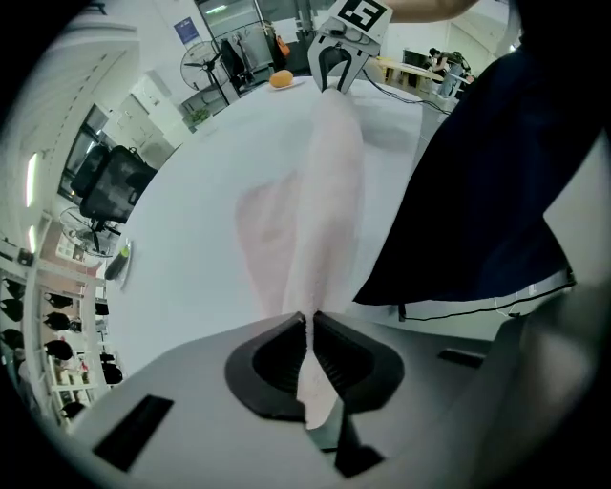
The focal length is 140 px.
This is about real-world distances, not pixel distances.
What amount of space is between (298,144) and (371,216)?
180mm

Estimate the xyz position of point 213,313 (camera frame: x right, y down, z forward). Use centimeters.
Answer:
(-11.6, 8.8, 15.1)

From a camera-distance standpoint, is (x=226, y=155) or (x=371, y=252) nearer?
(x=371, y=252)

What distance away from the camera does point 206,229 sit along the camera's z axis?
0.640ft

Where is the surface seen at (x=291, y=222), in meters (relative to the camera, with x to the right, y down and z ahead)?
(-0.017, -0.025, 0.168)

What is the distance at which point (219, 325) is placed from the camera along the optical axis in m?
0.145

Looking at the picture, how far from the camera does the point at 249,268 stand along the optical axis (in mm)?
161

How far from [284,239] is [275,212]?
0.137 ft

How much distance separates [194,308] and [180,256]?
0.091 m

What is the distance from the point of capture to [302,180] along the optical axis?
0.186 m

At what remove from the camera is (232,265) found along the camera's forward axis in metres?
0.167

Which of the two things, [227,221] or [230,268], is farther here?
[227,221]

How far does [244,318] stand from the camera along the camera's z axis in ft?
0.471

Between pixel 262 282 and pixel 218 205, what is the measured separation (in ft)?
0.487

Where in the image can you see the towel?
[320,201]

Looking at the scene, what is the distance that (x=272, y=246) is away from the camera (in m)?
0.164

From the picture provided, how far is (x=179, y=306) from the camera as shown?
162mm

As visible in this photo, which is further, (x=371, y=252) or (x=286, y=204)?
(x=286, y=204)
